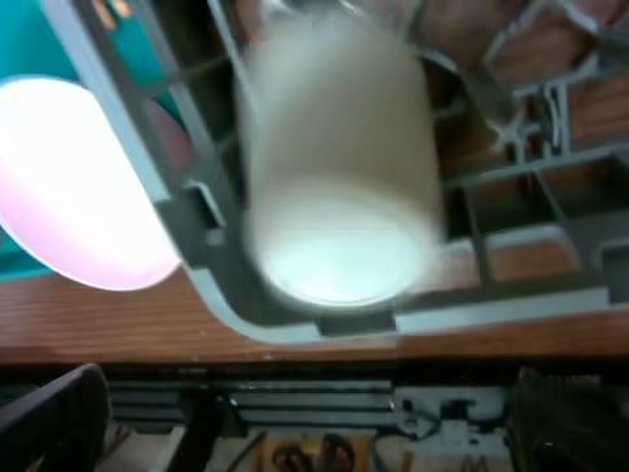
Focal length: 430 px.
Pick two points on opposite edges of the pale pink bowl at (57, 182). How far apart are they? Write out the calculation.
Actual size ≈ 11.8 cm
Edge pixels: (5, 82), (112, 289)
Apparent size = √((112 − 5)² + (289 − 82)²) = 233 px
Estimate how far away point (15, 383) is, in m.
0.377
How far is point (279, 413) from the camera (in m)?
0.333
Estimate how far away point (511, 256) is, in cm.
23.6
